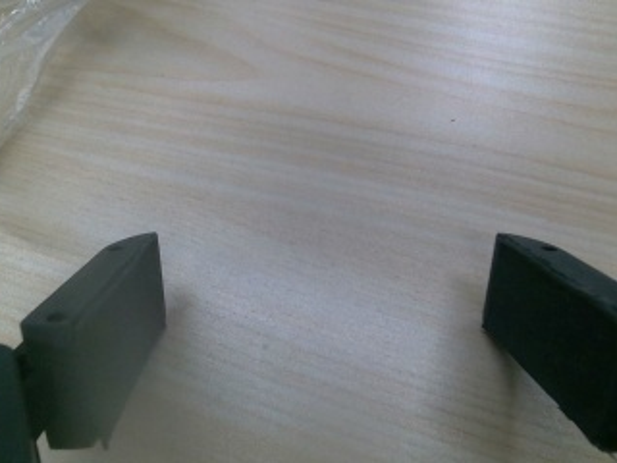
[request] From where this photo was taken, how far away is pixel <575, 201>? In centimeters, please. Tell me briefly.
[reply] 12.6 centimeters.
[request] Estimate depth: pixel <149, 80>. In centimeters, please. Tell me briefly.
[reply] Depth: 14.2 centimeters.
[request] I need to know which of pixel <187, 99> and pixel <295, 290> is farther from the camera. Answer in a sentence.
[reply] Pixel <187, 99> lies farther out.
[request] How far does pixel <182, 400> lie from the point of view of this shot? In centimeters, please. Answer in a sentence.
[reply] That's 9.4 centimeters.
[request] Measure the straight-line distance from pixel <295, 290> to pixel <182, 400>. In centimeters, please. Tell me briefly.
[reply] 3.8 centimeters
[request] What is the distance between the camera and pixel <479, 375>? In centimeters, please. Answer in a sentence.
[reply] Its depth is about 10.1 centimeters.
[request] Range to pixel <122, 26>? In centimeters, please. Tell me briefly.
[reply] Approximately 15.5 centimeters.
